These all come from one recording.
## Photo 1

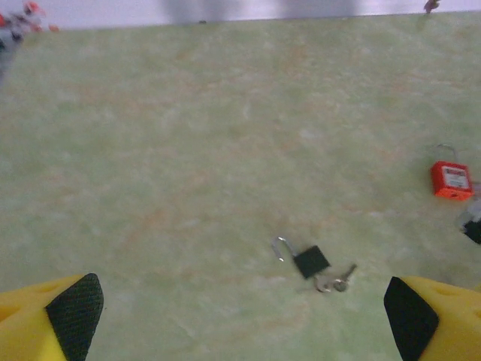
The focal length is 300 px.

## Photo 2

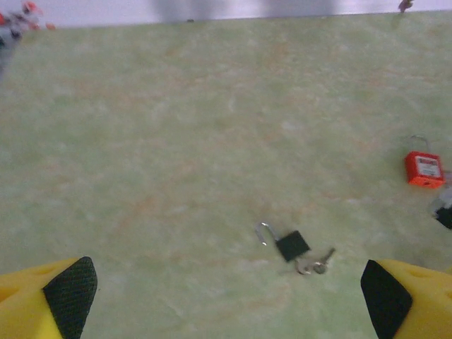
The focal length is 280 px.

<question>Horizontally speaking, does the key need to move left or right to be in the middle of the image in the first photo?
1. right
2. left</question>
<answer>2. left</answer>
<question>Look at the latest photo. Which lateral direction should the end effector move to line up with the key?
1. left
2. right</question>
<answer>2. right</answer>
